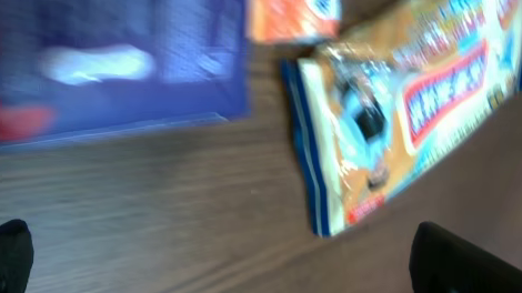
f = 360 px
Prompt: How far should the hand move laterally to line up with the snack packet near 397,89?
Response: right: 11.2cm

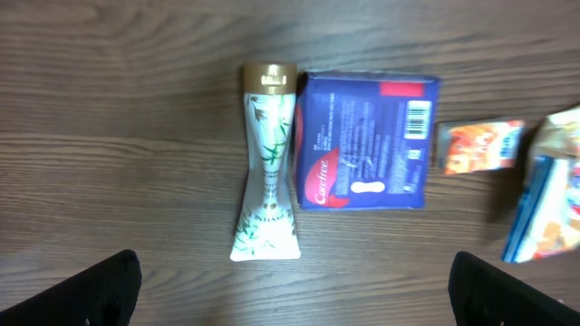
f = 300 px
Prompt: How far should the hand move laterally to line up with the snack packet near 545,235?
Response: right: 25.2cm

